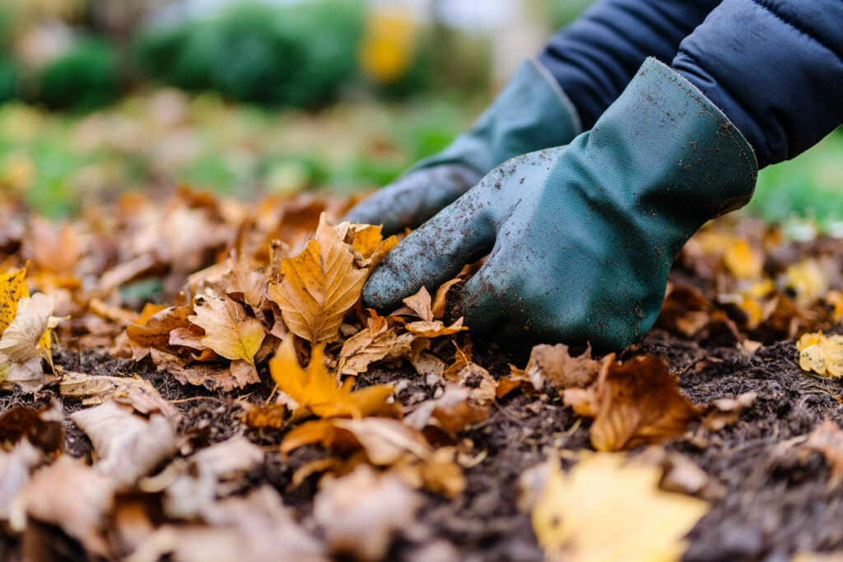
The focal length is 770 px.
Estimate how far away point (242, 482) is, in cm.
36.2
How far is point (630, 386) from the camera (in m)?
0.40
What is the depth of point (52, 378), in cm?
46.3
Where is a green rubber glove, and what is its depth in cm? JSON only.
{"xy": [583, 223], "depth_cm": 46.8}
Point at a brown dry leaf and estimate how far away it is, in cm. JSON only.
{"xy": [361, 434], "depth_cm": 36.1}
